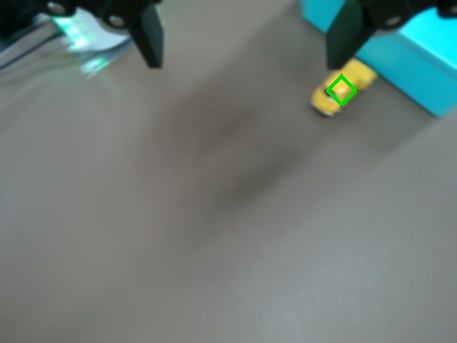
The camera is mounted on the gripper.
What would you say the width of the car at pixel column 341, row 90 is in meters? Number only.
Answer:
0.048
